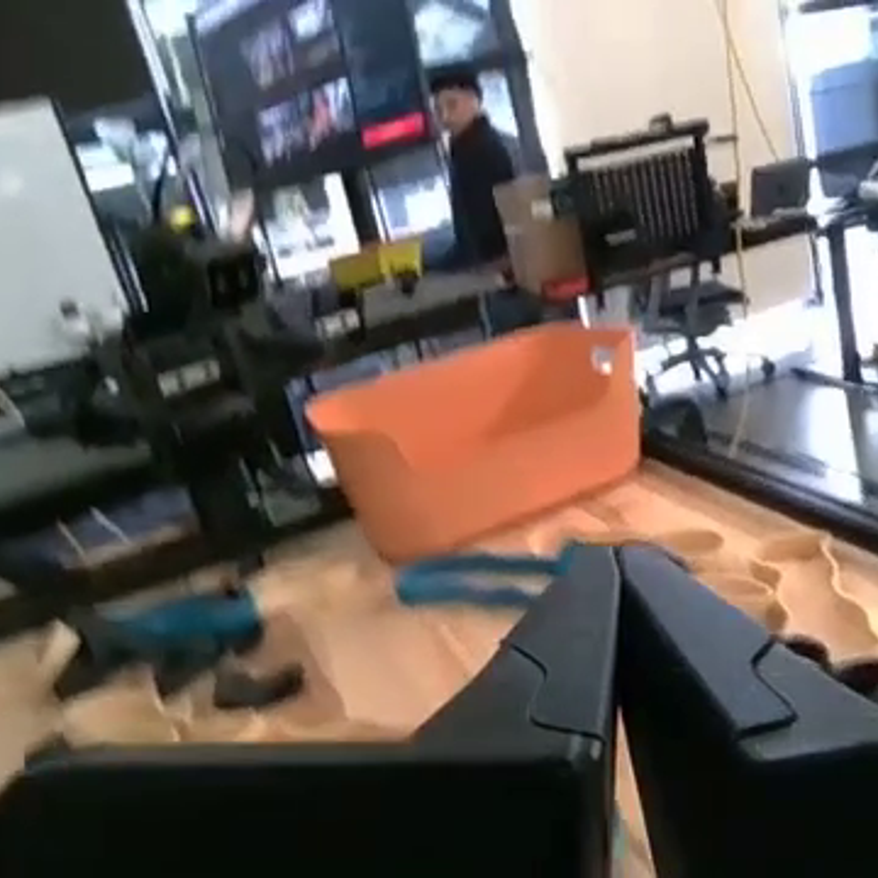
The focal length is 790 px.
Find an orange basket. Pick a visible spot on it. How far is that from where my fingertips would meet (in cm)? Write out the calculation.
Where the fingertips would meet: pixel (621, 575), depth: about 10.9 cm
Orange basket: pixel (545, 435), depth: about 63.4 cm
Forward = object depth - fingertip depth = 63.4 - 10.9 = 52.5 cm
Right of the fingertips: about -1.0 cm
Down from the fingertips: about -2.2 cm
Distance = sqrt(forward^2 + right^2 + down^2) = sqrt(52.5^2 + (-1.0)^2 + (-2.2)^2) = 52.6 cm
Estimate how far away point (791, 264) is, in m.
4.489
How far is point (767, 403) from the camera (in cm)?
355.7
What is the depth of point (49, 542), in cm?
94.8
